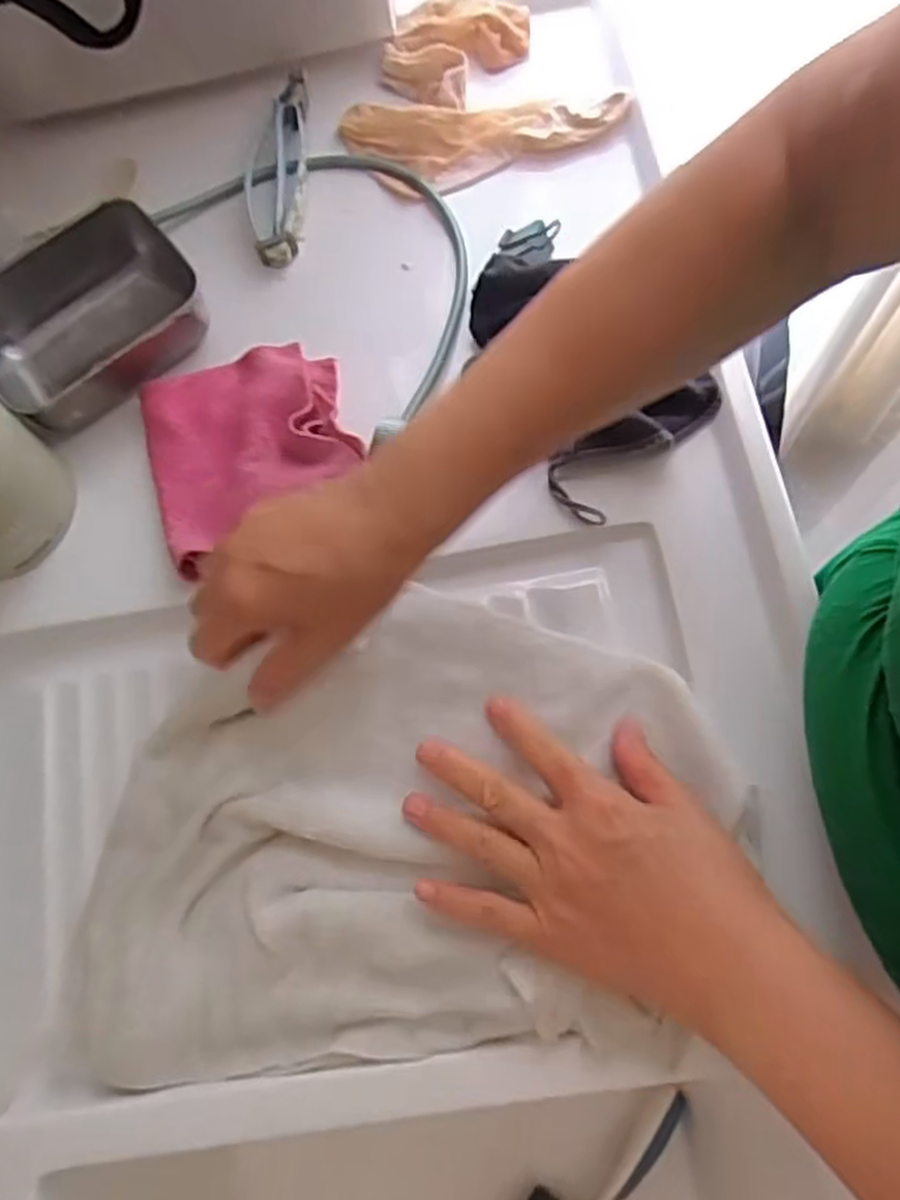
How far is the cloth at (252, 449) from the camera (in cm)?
46.9
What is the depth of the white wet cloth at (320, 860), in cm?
40.8
